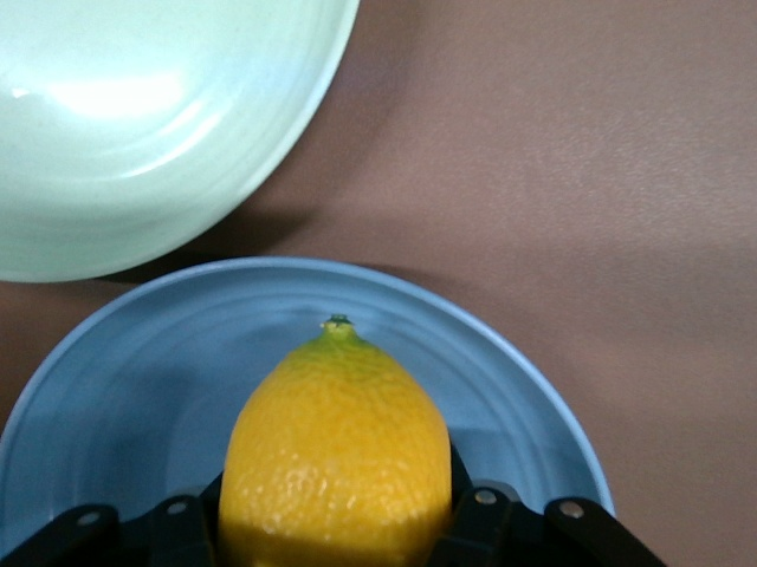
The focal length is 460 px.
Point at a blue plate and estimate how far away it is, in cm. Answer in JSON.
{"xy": [122, 419], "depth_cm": 14.7}
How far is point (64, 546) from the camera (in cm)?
9.6
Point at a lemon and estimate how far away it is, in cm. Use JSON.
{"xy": [337, 475], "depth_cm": 9.5}
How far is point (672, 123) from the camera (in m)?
0.14
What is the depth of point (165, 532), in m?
0.10
